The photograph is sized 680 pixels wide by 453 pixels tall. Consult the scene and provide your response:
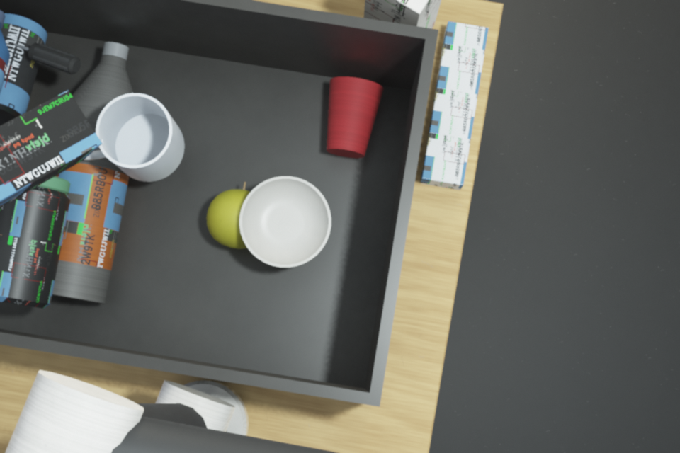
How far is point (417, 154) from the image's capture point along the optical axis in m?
1.15

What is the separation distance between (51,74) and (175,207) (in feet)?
0.76

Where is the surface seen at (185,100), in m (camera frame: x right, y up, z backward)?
(-0.193, 0.158, -1.373)

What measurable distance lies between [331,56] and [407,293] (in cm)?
30.2

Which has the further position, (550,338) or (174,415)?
(550,338)

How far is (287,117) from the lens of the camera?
53.98 inches

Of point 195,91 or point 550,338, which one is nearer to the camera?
point 195,91

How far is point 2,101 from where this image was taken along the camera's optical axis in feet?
4.10

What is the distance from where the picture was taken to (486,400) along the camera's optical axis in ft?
7.34

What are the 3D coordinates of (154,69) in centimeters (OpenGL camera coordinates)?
(-23.3, 19.8, -137.8)

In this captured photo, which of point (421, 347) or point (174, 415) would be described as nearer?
point (174, 415)

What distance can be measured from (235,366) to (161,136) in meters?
0.29

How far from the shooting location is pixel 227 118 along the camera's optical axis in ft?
4.50

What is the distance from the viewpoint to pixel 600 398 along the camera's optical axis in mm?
2240

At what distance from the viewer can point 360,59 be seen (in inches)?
50.21

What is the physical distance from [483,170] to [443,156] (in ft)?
3.23

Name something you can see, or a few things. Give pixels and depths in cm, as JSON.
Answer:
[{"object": "bowl", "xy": [285, 221], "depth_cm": 128.8}, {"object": "mug", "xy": [139, 137], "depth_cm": 128.3}]

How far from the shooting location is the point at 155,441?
0.77 m
